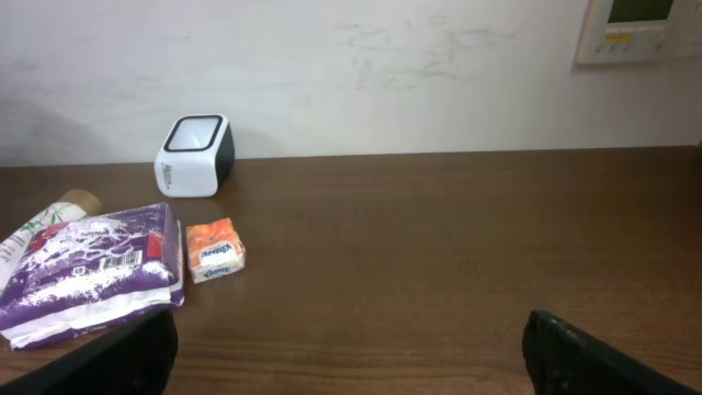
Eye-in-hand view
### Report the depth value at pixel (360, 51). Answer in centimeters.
55.3 centimeters

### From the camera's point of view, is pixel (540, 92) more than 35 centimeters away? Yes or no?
yes

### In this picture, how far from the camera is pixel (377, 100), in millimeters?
589 millimeters

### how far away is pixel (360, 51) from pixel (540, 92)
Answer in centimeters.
29.9 centimeters

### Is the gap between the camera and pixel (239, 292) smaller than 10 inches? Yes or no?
no

